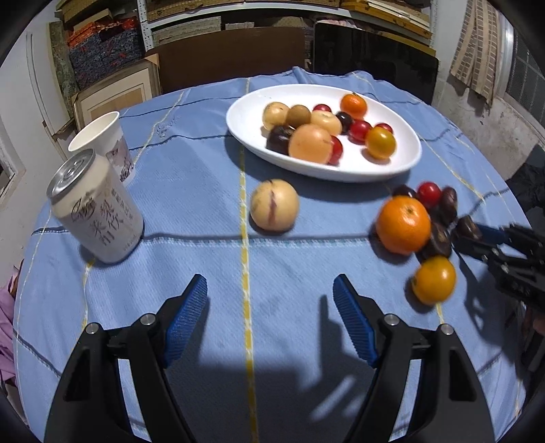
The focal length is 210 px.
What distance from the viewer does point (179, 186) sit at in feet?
0.674

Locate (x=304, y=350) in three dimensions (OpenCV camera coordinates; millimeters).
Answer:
(23, 81, 117)

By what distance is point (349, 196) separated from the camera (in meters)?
0.193

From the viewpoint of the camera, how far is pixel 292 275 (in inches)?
5.84

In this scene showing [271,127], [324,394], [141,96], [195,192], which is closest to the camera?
[324,394]

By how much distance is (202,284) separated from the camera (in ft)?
0.370

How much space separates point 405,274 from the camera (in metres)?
0.144

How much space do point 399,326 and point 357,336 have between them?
19 millimetres

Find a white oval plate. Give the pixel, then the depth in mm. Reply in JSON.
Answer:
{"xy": [245, 119], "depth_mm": 254}

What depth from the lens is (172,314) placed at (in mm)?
76

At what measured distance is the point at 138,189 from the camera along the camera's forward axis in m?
0.206

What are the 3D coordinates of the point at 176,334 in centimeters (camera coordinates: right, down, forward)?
(-3.8, 4.5, 7.2)

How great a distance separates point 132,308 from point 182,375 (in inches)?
2.55

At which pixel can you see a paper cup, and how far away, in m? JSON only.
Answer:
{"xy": [102, 143], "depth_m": 0.152}

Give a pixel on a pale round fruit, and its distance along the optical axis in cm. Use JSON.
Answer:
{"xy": [274, 205], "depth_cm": 14.9}

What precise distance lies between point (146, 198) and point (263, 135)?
0.516 ft

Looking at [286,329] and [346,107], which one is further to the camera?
[346,107]

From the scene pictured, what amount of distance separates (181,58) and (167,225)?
116.5cm

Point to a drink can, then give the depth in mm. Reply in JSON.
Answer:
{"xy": [97, 211], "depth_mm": 113}

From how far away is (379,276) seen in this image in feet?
0.472

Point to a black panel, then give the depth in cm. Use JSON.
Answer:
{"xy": [375, 61], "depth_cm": 138.5}

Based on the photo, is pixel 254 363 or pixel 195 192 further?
pixel 195 192
